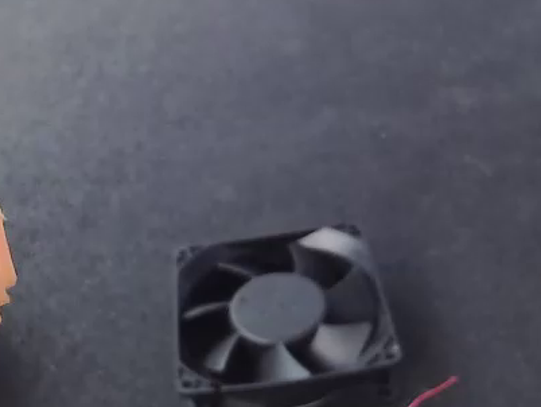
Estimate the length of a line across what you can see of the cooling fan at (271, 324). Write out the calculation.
Physical span: about 9.0 cm
Opposite edges: (178, 338), (387, 308)
Span in pixels = sqrt((387 - 178)^2 + (338 - 308)^2) = 211 px
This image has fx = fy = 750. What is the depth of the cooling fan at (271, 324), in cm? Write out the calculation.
Depth = focal length * physical span / span in pixels = 750 * 9.0 / 211 = 32.0 cm
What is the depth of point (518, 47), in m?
0.561
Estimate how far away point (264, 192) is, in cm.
43.8
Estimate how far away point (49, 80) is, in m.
0.599
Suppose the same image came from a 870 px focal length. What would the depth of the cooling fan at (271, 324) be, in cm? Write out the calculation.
Depth = focal length * physical span / span in pixels = 870 * 9.0 / 211 = 37.1 cm
